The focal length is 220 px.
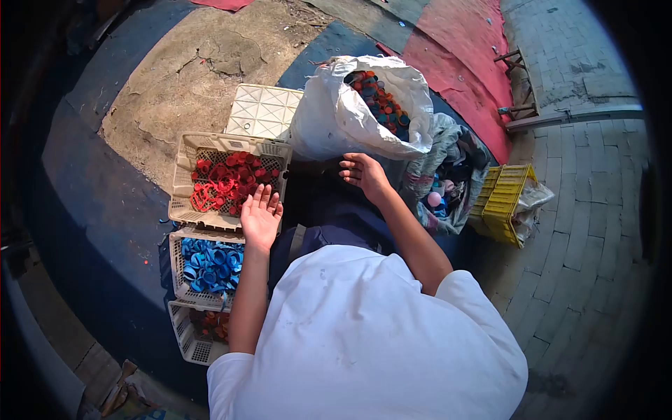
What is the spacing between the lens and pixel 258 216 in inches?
19.85

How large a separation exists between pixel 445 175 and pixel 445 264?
0.71 metres

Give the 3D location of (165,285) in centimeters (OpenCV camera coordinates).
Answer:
(-129.7, 58.9, 126.6)

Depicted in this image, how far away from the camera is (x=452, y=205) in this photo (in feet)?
3.07

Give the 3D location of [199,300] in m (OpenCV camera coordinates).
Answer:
(-0.550, 0.380, 0.733)

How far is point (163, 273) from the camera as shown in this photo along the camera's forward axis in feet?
4.05

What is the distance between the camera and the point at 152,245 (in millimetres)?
1184

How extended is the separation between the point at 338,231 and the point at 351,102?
0.34m

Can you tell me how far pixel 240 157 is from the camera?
85.5 cm

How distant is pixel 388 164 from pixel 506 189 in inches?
47.98

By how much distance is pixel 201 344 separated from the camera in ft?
2.71

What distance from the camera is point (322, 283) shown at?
307mm

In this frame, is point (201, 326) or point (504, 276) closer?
point (201, 326)

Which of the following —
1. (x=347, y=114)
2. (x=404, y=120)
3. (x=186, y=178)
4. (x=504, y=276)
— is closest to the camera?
(x=347, y=114)

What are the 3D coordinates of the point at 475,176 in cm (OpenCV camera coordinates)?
(72.2, -16.9, 86.6)

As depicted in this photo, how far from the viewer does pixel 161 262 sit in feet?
4.01

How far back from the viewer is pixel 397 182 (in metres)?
0.83

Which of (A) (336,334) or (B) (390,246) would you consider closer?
(A) (336,334)

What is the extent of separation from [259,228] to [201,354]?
880mm

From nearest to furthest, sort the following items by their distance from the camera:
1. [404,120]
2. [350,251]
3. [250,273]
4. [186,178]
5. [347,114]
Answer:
[350,251] < [250,273] < [347,114] < [404,120] < [186,178]

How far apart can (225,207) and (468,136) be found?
1.12m

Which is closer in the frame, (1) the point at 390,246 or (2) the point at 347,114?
(1) the point at 390,246

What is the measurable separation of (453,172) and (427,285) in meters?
0.75
